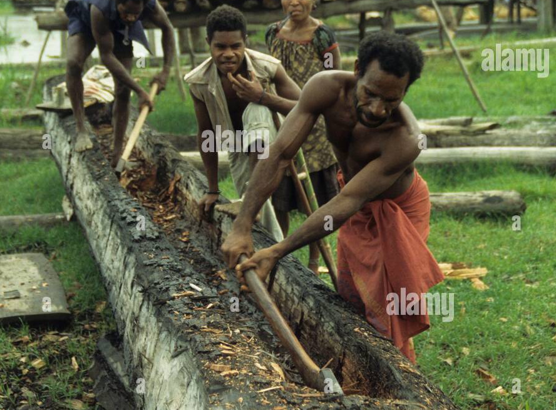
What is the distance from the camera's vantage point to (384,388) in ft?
10.7

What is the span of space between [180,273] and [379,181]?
1210 mm

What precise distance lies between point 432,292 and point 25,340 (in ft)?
8.61

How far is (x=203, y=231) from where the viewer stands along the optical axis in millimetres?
5236

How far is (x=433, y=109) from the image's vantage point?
1039 cm

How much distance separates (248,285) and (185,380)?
50cm

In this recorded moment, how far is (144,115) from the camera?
6.34m

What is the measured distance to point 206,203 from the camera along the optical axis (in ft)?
16.2

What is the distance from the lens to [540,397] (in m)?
4.33

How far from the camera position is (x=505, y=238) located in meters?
6.50

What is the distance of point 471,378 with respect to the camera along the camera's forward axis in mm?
4540

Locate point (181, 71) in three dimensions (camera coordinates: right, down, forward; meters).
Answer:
(-1.55, -2.15, 13.38)

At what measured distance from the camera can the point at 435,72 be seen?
13131mm

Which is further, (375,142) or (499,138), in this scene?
(499,138)

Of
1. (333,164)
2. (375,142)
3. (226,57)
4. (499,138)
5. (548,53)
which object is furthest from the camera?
(548,53)

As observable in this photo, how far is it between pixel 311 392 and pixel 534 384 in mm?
1837

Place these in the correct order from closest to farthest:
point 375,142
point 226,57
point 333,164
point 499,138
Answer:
1. point 375,142
2. point 226,57
3. point 333,164
4. point 499,138

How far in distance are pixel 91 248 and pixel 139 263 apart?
1400mm

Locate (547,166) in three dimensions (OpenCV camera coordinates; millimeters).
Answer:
(2467, -353, 7804)

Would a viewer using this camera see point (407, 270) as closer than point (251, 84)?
Yes

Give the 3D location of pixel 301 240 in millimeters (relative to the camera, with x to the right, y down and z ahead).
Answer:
(98, 150, 3554)

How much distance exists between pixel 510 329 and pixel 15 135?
5.89 m
